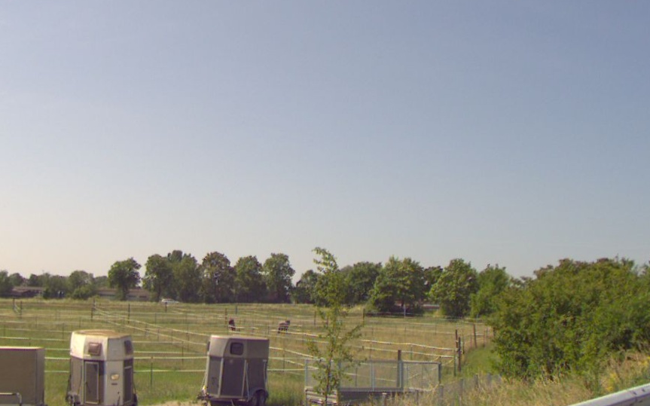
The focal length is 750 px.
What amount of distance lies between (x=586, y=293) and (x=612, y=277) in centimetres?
217

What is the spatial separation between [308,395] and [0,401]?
10691mm

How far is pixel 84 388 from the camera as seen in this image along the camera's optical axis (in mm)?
23271

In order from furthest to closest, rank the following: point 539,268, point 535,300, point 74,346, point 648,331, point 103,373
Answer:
1. point 539,268
2. point 535,300
3. point 648,331
4. point 74,346
5. point 103,373

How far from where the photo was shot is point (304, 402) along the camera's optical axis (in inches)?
975

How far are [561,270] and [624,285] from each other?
234 centimetres

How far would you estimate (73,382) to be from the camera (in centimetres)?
2486

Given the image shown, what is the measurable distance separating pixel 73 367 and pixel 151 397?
5.59 m

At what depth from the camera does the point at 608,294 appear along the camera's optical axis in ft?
103

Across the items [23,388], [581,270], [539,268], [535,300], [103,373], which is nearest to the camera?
[23,388]

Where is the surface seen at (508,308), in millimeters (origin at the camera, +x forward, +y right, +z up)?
(31306, 7144, -4102)

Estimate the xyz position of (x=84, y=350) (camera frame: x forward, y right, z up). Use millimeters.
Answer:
(23434, -7872, -4630)

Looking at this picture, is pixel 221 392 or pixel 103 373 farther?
pixel 221 392

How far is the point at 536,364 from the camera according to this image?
94.2 feet

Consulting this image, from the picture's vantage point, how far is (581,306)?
98.4 ft

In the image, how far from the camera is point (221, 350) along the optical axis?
27950 millimetres

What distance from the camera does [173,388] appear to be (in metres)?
30.6

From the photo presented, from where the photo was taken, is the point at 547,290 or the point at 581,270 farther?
the point at 581,270

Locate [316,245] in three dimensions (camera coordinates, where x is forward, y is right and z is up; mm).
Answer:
(15800, -202, -858)

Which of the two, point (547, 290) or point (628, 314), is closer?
point (628, 314)

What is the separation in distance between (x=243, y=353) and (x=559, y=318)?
37.8ft

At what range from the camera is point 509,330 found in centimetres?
3080

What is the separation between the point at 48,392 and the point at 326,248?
15.4 m
